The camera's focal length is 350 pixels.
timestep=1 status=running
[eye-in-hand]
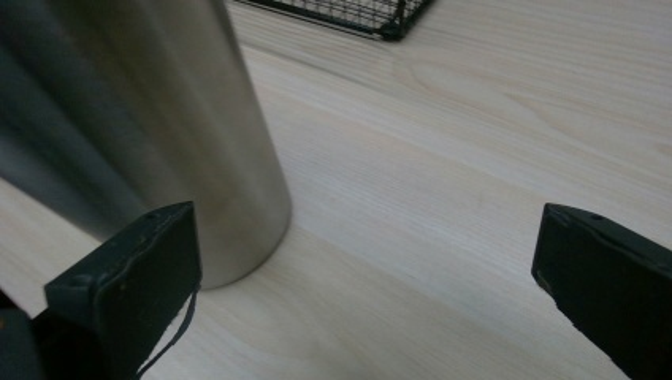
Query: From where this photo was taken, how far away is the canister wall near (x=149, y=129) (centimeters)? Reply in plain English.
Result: Somewhere near 9.4 centimeters.
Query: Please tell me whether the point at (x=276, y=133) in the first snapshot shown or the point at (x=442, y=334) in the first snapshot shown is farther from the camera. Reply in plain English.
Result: It's the point at (x=276, y=133) in the first snapshot shown.
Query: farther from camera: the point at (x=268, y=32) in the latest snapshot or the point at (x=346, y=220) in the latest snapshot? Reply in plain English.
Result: Looks like the point at (x=268, y=32) in the latest snapshot.
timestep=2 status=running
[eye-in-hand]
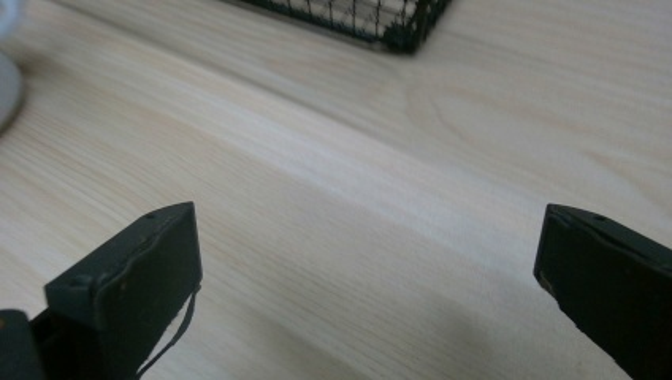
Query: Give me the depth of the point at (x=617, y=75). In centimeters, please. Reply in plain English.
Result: That's 17.1 centimeters.
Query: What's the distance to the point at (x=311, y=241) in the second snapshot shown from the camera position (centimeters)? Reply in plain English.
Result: The depth is 13.4 centimeters.
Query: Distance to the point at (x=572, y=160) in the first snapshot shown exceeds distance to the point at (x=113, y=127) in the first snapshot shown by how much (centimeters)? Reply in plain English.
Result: I'd say 10.8 centimeters.
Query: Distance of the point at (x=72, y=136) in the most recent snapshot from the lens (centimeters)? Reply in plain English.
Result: Its depth is about 16.3 centimeters.
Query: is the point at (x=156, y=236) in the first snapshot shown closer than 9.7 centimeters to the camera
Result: Yes.
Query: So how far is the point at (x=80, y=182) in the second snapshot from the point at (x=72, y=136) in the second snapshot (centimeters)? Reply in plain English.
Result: approx 2.9 centimeters
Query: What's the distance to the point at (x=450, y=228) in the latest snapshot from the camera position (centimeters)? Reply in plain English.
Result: Looks like 13.5 centimeters.
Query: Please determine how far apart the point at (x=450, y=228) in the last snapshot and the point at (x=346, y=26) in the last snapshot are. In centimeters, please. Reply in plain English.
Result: Roughly 12.0 centimeters in a straight line.
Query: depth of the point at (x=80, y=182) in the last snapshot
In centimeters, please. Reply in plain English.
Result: About 15.1 centimeters from the camera.
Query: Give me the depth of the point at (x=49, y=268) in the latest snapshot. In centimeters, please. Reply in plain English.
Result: About 13.2 centimeters from the camera.
